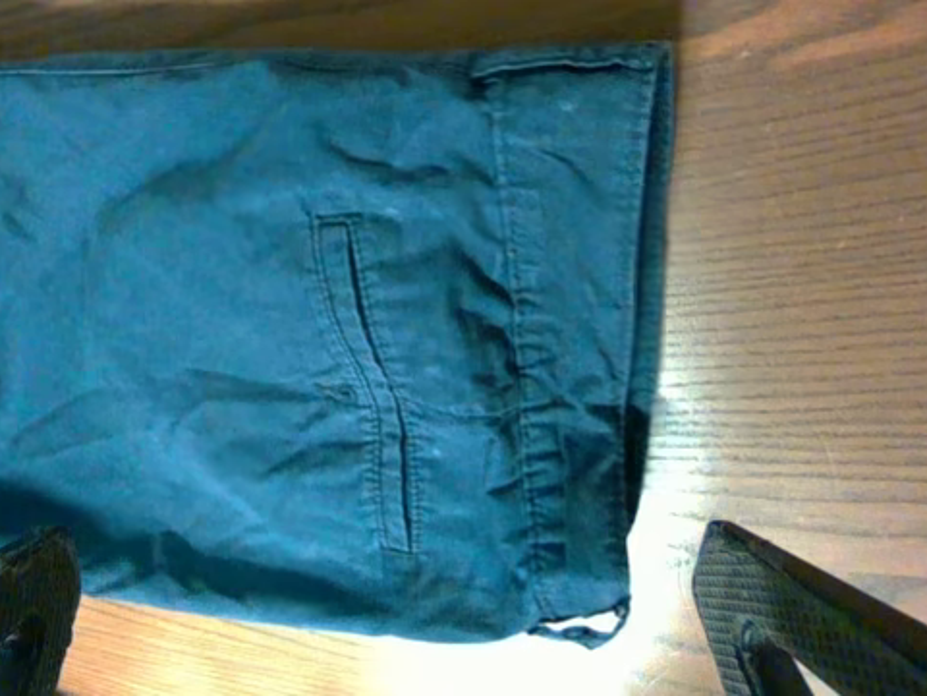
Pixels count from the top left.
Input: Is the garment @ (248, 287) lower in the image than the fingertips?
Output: No.
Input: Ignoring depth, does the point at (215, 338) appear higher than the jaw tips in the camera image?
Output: Yes.
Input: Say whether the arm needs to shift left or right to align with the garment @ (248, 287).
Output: It's left for the garment @ (248, 287).
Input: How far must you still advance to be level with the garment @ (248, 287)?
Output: 6.4 in or so.
